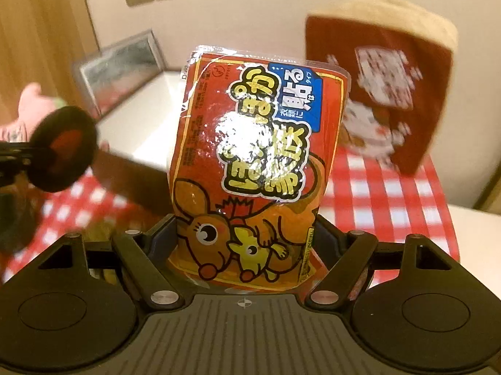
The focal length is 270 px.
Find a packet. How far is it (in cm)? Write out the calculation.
Pixel: (258, 137)
Endpoints: (173, 156), (326, 183)
Size in pixels = √((326 − 173)² + (183 − 156)²) = 155 px
Actual size ≈ 7.9 cm
Distance from the camera = focal length × actual size ÷ size in pixels = 270 × 7.9 ÷ 155 = 13.8 cm
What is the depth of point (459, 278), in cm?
5.3
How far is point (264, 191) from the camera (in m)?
0.129
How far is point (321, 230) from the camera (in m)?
0.119
